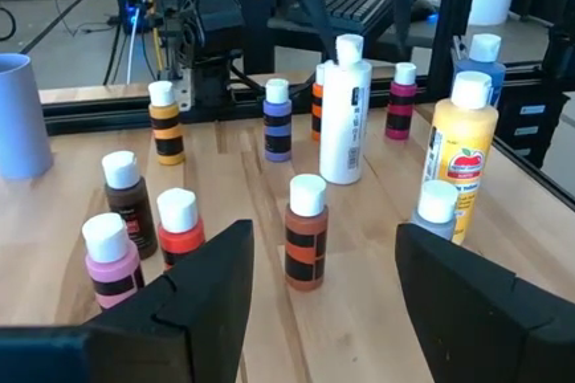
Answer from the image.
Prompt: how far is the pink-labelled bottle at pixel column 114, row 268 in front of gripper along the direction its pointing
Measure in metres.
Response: 0.144 m

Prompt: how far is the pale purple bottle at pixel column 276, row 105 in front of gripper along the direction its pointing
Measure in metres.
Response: 0.397 m

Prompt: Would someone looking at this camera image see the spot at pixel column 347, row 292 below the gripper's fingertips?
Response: yes

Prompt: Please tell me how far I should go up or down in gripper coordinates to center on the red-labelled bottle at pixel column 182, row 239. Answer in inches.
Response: down: 3.9 in

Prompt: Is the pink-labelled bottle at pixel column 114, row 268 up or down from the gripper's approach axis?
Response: down

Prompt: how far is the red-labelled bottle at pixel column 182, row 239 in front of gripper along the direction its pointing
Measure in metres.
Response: 0.173 m

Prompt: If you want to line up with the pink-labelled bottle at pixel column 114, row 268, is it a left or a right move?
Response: left

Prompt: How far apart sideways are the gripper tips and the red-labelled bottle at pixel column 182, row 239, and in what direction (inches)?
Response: left: 3.4 in

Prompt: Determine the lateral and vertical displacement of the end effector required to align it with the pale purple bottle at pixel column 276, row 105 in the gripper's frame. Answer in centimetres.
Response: left: 2.5 cm / down: 5.1 cm

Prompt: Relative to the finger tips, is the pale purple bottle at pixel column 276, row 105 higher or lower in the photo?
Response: higher

